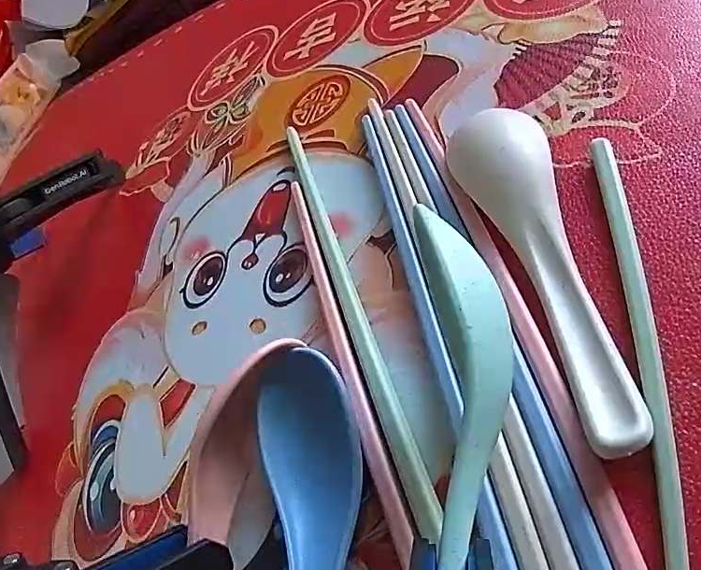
The range from the camera to pixel (x=690, y=136) is 173 mm.
Measured from the camera, pixel (x=90, y=463) is 253 mm away.
The range from the camera to pixel (x=93, y=373) is 286 mm.
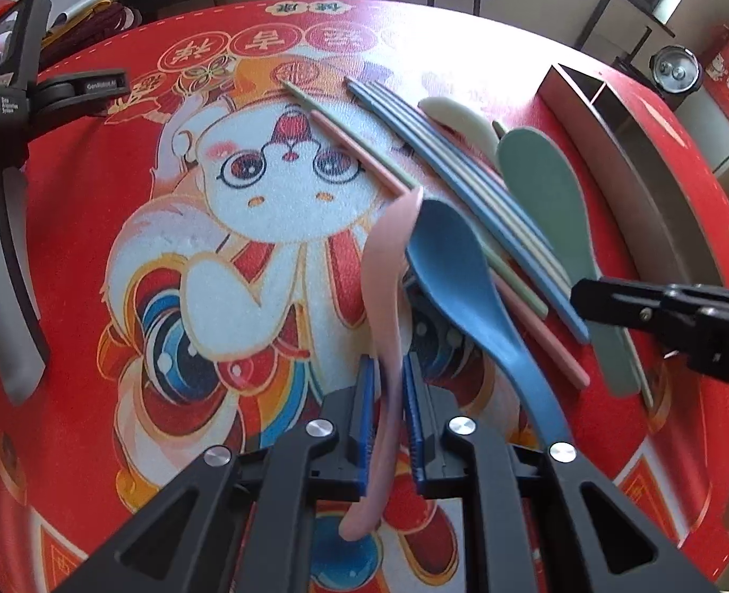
The range from the camera to pixel (x=327, y=206) is 164 mm.
Measured from the camera, pixel (x=192, y=295) is 139 mm away.
The range from the camera to pixel (x=308, y=243) is 156 mm.
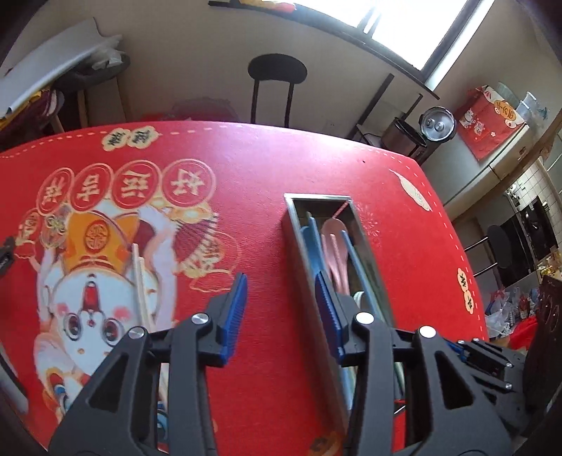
The range from the camera to pixel (x=240, y=232) is 250 mm.
Measured from the camera, pixel (x=361, y=102) is 1141 mm away.
The range from the camera to pixel (x=229, y=112) is 1003 mm.
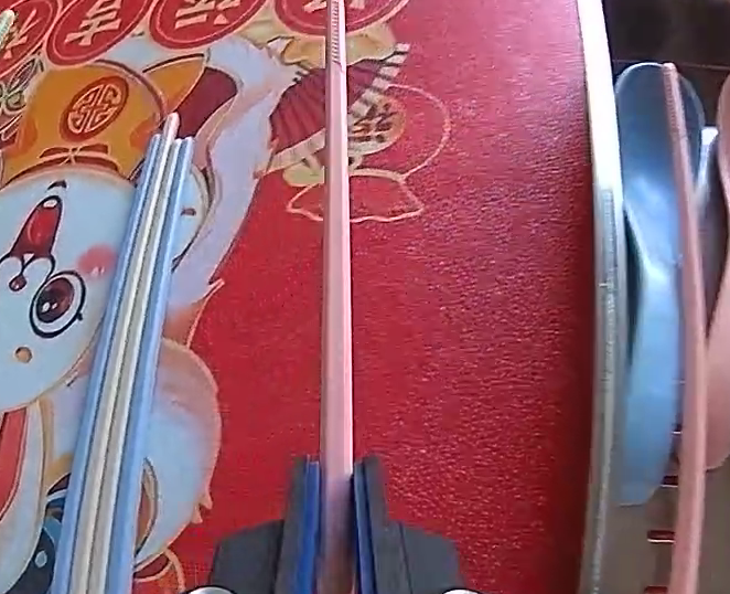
The range from the camera to pixel (x=698, y=31) is 230 mm.
Measured from the camera, pixel (x=656, y=438) is 171 mm away.
The range from the camera to pixel (x=387, y=533) is 99 mm.
